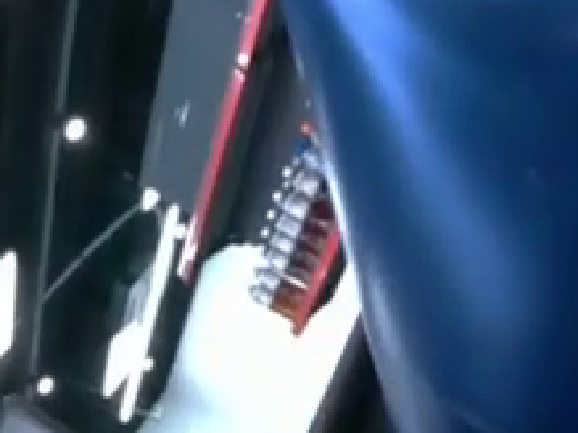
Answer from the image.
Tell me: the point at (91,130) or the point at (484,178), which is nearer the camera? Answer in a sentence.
The nearer one is the point at (484,178).
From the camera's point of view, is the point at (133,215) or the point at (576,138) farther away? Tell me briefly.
Farther: the point at (133,215)
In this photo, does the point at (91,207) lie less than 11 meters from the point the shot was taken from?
yes
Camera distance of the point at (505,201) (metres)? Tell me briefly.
Roughly 0.05 meters.
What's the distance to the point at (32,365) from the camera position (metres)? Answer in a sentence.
The camera is 4.79 meters from the point at (32,365).
